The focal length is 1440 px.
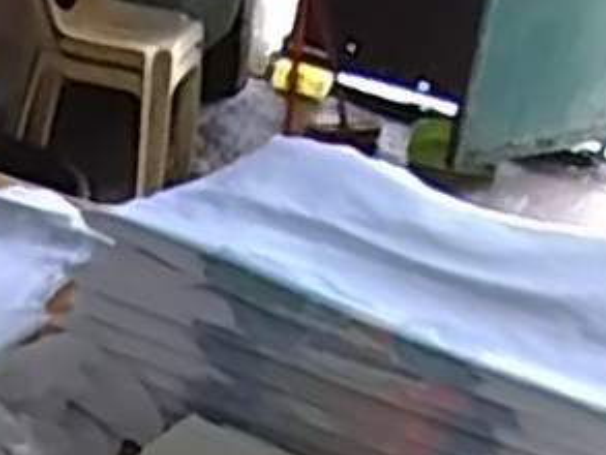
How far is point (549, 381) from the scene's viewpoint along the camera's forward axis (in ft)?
3.800

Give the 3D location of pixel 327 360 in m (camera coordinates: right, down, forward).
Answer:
(0.020, 0.111, 1.205)

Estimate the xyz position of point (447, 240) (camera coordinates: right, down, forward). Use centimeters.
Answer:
(13.6, 1.3, 138.8)

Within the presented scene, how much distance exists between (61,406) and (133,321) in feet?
0.325

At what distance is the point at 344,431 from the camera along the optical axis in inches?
47.86

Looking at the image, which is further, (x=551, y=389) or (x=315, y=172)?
(x=315, y=172)

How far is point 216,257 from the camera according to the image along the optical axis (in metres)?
1.238

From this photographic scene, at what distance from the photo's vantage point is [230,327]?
1227 mm

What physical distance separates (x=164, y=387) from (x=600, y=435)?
36.7 centimetres

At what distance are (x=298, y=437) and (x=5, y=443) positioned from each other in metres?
0.250

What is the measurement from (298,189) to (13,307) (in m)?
0.302

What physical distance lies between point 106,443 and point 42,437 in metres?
0.090

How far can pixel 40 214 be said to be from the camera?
1.554 m

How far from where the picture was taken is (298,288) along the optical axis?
48.06 inches

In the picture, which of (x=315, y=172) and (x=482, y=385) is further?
(x=315, y=172)

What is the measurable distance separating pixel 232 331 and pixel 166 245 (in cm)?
9.7

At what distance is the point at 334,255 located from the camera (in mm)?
1283

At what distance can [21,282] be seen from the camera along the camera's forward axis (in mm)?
1438

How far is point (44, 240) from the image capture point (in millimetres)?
1498

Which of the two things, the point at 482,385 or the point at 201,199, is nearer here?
the point at 482,385

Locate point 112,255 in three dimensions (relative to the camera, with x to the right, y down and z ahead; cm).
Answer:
(-16.9, 2.5, 127.6)
